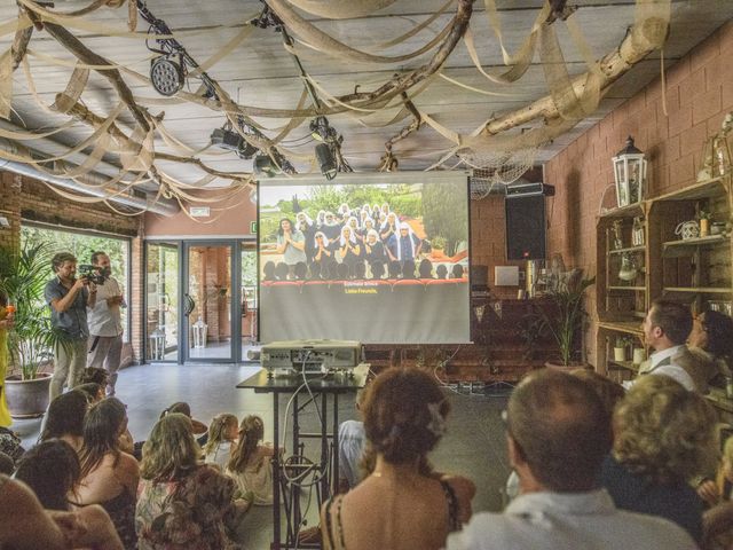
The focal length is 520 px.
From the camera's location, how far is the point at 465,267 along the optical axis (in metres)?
4.15

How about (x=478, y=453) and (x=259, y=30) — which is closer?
(x=259, y=30)

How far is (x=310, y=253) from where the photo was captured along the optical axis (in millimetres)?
4008

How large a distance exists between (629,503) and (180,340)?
7.80 m

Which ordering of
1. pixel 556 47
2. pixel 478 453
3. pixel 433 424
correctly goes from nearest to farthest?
1. pixel 433 424
2. pixel 556 47
3. pixel 478 453

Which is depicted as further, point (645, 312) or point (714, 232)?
point (645, 312)

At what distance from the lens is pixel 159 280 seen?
8445 millimetres

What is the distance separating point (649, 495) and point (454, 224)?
9.87 ft

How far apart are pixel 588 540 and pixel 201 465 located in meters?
1.52

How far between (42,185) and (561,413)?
6.70 meters

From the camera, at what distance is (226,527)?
222cm

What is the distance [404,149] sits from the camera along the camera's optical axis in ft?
19.8

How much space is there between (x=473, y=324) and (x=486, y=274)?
92 centimetres

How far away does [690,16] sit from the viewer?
3.05 metres

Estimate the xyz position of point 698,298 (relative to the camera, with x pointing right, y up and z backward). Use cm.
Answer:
(219, -16, -341)

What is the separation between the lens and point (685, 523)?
119 centimetres

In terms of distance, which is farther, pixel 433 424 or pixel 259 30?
pixel 259 30

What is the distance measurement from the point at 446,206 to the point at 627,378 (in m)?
2.18

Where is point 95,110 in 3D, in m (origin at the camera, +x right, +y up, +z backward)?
(-2.41, 1.46, -4.59)

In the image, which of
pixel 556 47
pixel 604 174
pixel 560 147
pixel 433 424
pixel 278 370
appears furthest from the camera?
pixel 560 147

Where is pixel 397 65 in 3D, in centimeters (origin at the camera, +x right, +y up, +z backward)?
(23, 155, -382)

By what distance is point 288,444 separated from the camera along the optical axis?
13.9 ft

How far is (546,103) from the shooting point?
403 cm
